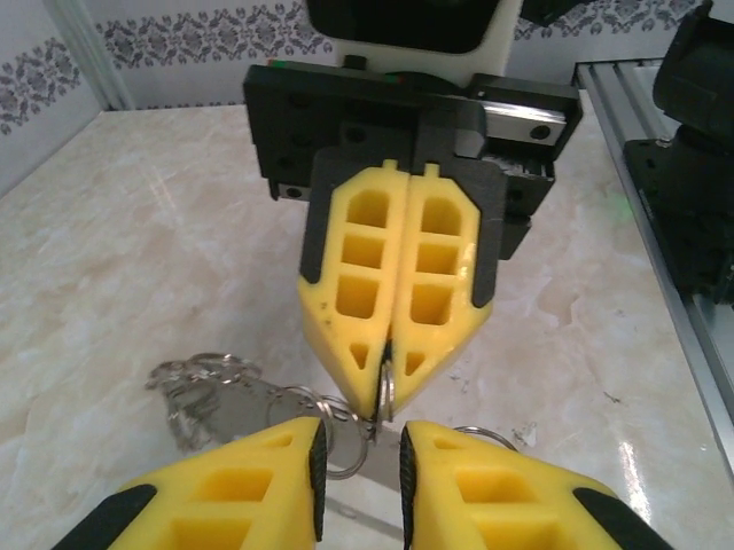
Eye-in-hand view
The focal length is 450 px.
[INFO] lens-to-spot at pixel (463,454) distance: 7cm.
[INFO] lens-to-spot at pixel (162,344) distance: 35cm.
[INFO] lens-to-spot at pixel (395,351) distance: 11cm.
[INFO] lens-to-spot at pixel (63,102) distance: 68cm.
